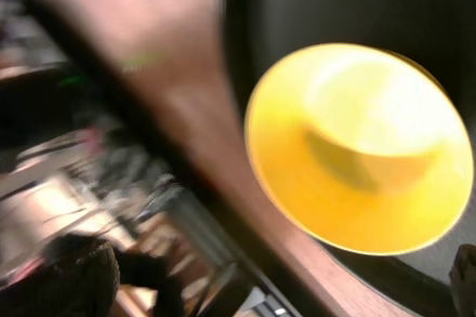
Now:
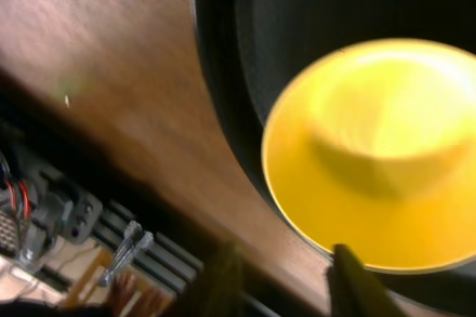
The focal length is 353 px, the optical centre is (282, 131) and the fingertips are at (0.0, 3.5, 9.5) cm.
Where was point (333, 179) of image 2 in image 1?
[320, 164]
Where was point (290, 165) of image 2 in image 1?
[280, 143]
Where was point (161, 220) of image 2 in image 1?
[188, 177]
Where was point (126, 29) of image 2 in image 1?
[175, 16]
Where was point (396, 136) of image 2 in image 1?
[375, 135]
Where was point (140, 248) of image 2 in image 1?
[170, 196]
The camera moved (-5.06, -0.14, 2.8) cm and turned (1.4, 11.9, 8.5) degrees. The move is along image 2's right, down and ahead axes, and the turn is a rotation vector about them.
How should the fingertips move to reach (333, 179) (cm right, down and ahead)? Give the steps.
Match in image 1: (320, 164)
Lens distortion: small
With the camera's turn undone = (320, 164) rotated by (-1.4, -11.9, -8.5) degrees = (252, 172)
Shift in x = 252 − 333 = -81 px
Pixels from centre = 252 − 282 = -30 px
Depth = (focal length × move right − pixels from centre × move ahead) ÷ shift = (353 × (-5.06) − (-30) × 2.8) ÷ (-81) = (-1786.18 − (-84)) ÷ (-81) = -1702.18 ÷ (-81) = 21.0 cm
Right of the camera = (x − centre x) × depth ÷ focal length = (333 − 282) × 21.0 ÷ 353 = 3.0 cm
Down from the camera = (y − centre y) × depth ÷ focal length = (179 − 131) × 21.0 ÷ 353 = 2.9 cm
From the fingertips = (right, down, depth) − fingertips = (3.0, 2.9, 21.0) − (0.0, 3.5, 9.5) = (3.0, -0.6, 11.5) cm
Between the fingers? no
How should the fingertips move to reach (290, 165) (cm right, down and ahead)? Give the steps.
Match in image 1: (280, 143)
Lens distortion: small
With the camera's turn undone = (280, 143) rotated by (-1.4, -11.9, -8.5) degrees = (208, 158)
Shift in x = 208 − 290 = -82 px
Pixels from centre = 208 − 282 = -74 px
Depth = (focal length × move right − pixels from centre × move ahead) ÷ shift = (353 × (-5.06) − (-74) × 2.8) ÷ (-82) = (-1786.18 − (-207.2)) ÷ (-82) = -1578.98 ÷ (-82) = 19.3 cm
Right of the camera = (x − centre x) × depth ÷ focal length = (290 − 282) × 19.3 ÷ 353 = 0.4 cm
Down from the camera = (y − centre y) × depth ÷ focal length = (165 − 131) × 19.3 ÷ 353 = 1.9 cm
From the fingertips = (right, down, depth) − fingertips = (0.4, 1.9, 19.3) − (0.0, 3.5, 9.5) = (0.4, -1.6, 9.8) cm
Between the fingers? no
